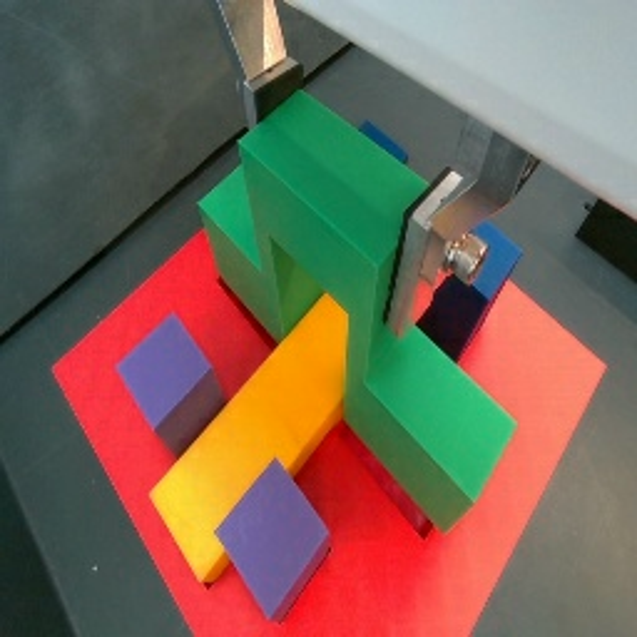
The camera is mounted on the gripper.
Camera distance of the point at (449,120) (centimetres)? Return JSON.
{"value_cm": 38.3}

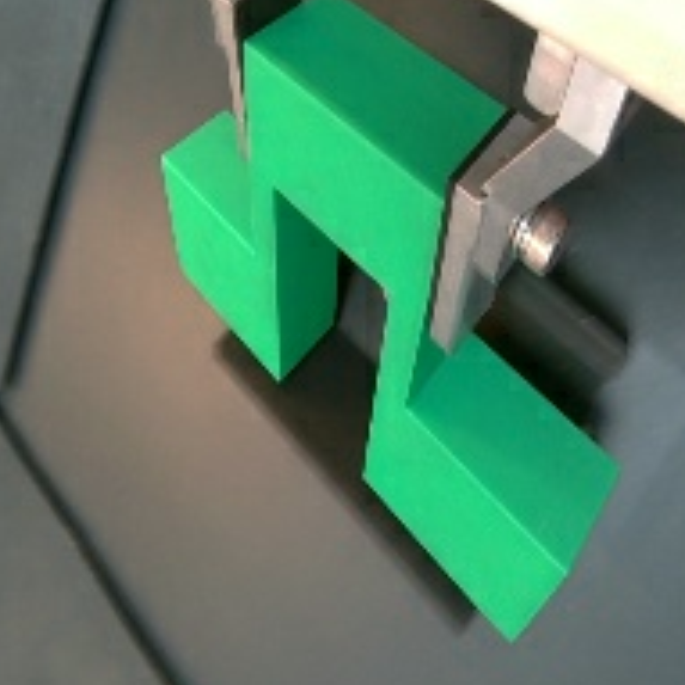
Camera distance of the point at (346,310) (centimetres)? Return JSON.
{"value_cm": 22.5}

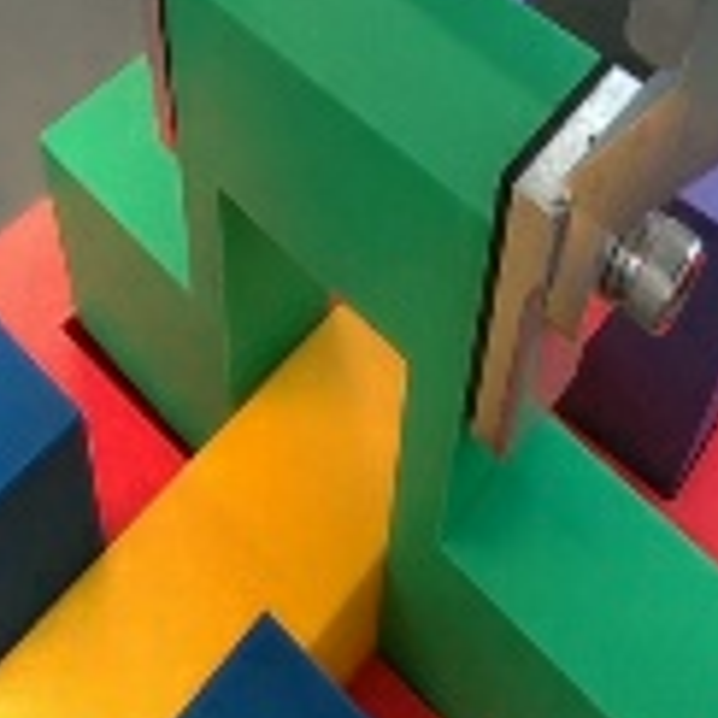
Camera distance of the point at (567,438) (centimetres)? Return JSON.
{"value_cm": 16.0}

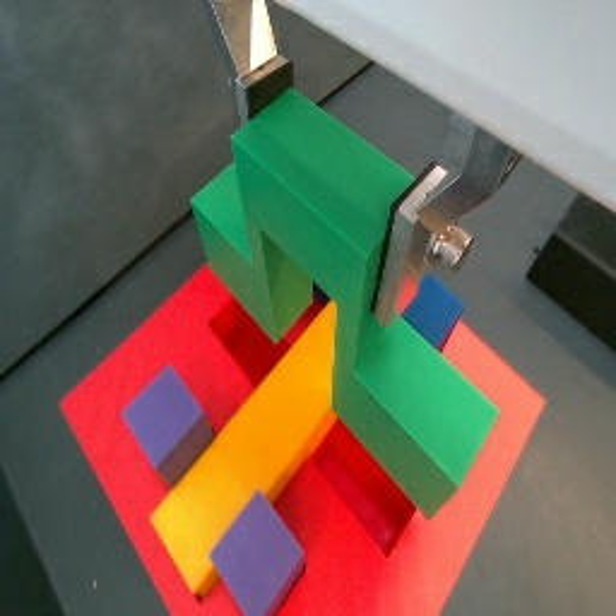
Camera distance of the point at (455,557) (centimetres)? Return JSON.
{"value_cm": 21.1}

